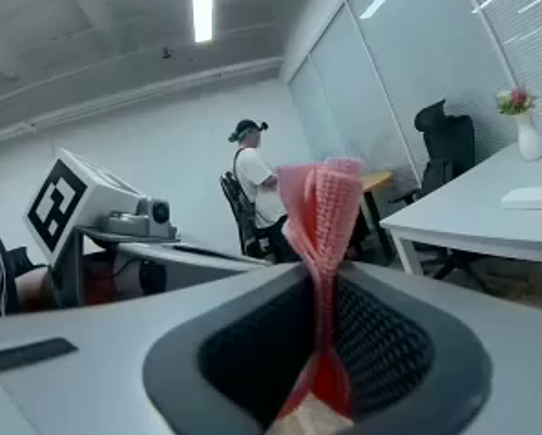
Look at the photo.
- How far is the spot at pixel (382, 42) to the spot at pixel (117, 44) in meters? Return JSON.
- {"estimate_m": 4.06}
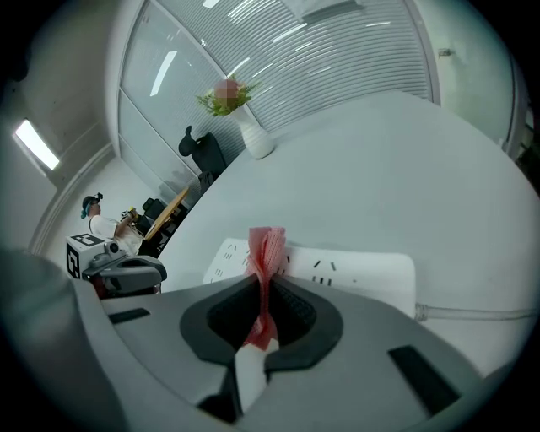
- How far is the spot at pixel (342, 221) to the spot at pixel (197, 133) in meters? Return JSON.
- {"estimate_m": 1.38}
